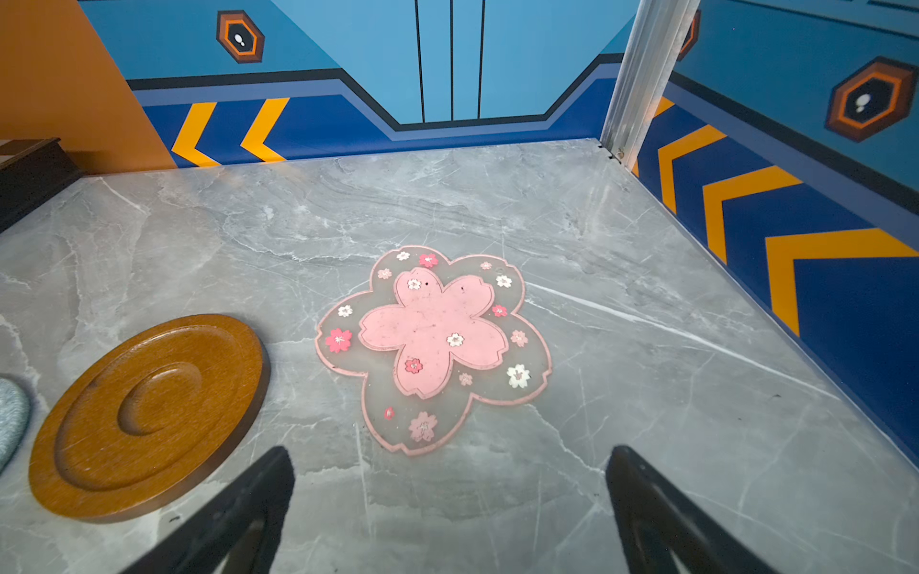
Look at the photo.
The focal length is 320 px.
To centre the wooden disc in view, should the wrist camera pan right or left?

Left

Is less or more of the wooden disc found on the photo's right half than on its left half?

Less

